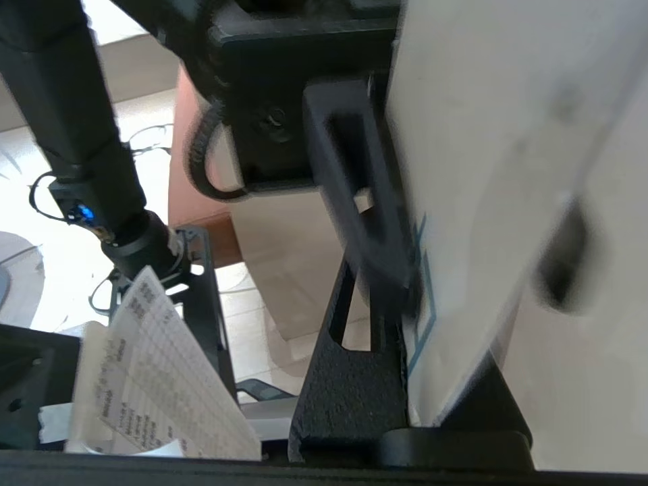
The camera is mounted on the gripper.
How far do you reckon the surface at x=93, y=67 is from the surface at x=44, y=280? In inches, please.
The distance is about 47.0 in.
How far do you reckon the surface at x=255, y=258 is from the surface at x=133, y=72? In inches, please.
The distance is about 47.7 in.
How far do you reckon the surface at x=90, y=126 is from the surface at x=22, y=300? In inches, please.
The distance is about 44.7 in.
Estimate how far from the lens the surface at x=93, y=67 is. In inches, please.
The camera is 15.0 in from the surface at x=93, y=67.
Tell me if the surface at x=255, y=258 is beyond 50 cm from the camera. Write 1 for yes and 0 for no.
1
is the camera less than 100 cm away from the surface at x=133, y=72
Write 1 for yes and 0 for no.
0
